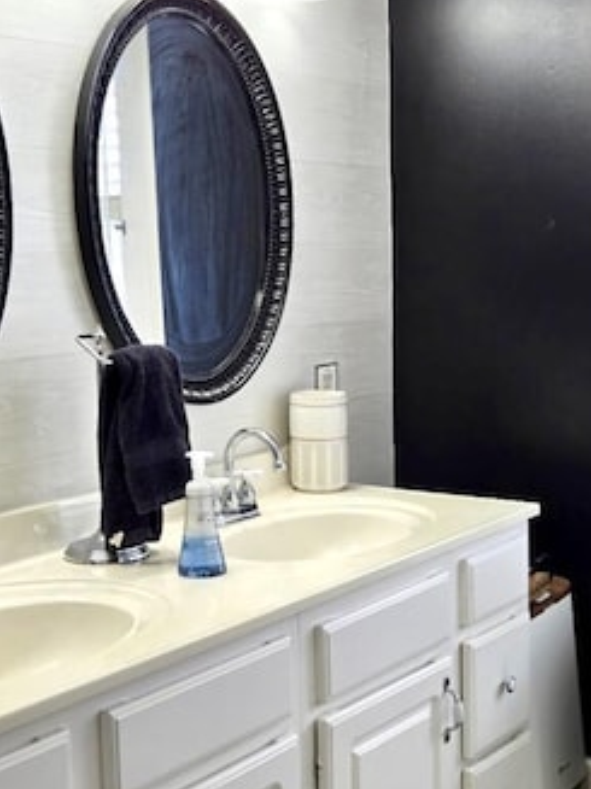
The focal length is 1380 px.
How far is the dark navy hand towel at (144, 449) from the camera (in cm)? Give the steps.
Edge pixels: (136, 344), (143, 548)
True size ≈ 34.1 cm
Size in the image = √((143 - 136)² + (548 - 344)²) = 204 px
Depth = focal length × true size / size in the image = 1380 × 34.1 / 204 = 230.7 cm
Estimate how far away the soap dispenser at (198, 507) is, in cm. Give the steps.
Edge pixels: (201, 451), (201, 578)
True size ≈ 20.7 cm
Size in the image = 578 - 451 = 127 px
Depth = focal length × true size / size in the image = 1380 × 20.7 / 127 = 224.9 cm
